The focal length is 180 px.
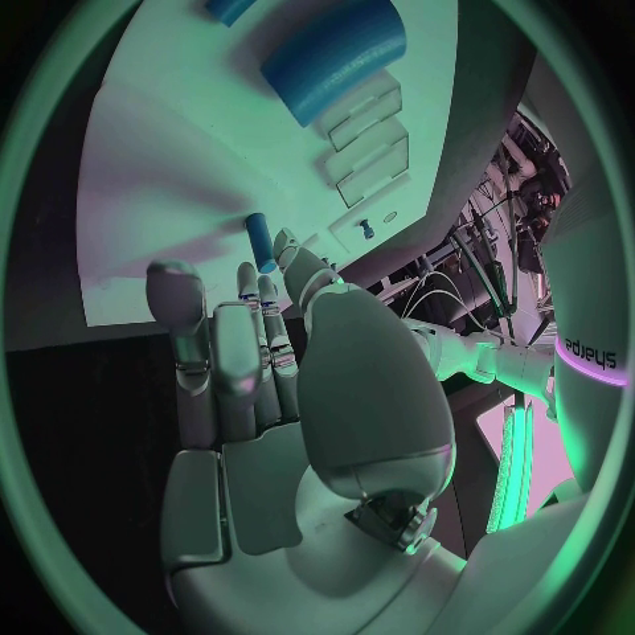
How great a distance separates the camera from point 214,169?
0.286ft

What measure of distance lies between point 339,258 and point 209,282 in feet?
0.694

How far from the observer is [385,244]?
0.365m

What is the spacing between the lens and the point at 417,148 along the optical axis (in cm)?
13.7

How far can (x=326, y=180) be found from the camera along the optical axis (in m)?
0.140

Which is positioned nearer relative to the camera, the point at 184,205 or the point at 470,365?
the point at 184,205

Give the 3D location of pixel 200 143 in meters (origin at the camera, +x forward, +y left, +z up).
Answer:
(0.068, 0.062, 0.077)

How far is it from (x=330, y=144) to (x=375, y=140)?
3.5cm

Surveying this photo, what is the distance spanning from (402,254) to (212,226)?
1.741 feet

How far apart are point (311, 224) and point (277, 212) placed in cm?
5.1

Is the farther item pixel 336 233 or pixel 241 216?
pixel 336 233

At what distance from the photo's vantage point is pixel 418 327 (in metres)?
0.346

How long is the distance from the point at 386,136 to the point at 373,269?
42.0 cm

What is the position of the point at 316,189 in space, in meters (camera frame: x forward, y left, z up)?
(0.147, -0.004, 0.093)

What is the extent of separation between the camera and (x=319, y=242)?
22.9cm

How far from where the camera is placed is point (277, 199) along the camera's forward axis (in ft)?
0.446

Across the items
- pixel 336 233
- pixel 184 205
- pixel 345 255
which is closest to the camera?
pixel 184 205

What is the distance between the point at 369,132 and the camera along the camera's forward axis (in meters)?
0.099

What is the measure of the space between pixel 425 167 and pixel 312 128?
169 mm

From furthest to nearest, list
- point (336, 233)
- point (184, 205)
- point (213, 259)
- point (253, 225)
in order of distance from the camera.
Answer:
1. point (336, 233)
2. point (213, 259)
3. point (253, 225)
4. point (184, 205)

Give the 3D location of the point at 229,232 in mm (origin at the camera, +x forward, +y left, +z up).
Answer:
(140, 74, 60)

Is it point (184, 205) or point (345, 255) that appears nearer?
point (184, 205)

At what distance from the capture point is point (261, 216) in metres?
0.129
